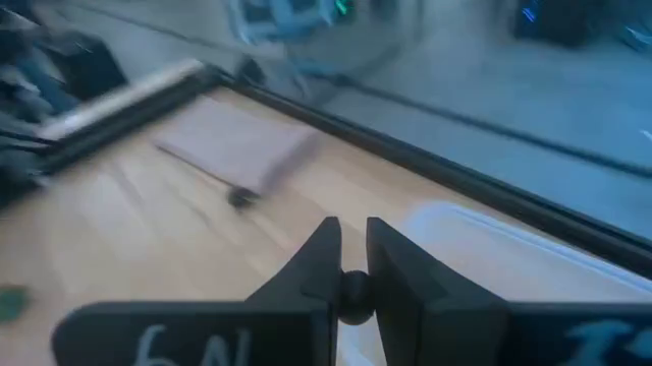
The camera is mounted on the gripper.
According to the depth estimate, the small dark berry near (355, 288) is 94 mm from the camera.
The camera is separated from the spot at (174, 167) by 446 mm.
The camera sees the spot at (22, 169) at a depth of 448 mm.
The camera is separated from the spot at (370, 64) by 2387 mm.
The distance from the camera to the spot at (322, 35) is 2961 mm.
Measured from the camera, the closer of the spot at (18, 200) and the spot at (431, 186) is the spot at (431, 186).
